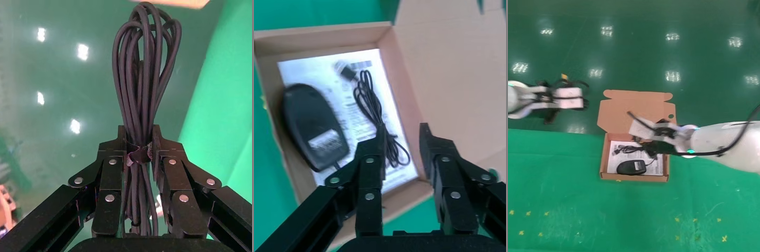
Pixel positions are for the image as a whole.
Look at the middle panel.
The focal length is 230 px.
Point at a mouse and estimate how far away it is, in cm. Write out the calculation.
Pixel: (312, 126)
Opposite edges: (291, 85), (333, 164)
Size in pixels = √((333 − 291)² + (164 − 85)²) = 89 px
Real size ≈ 10.9 cm
Depth = focal length × real size / size in pixels = 230 × 10.9 / 89 = 28.2 cm
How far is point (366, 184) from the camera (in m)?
0.091
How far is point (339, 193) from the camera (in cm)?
9.0
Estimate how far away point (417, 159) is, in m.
0.344
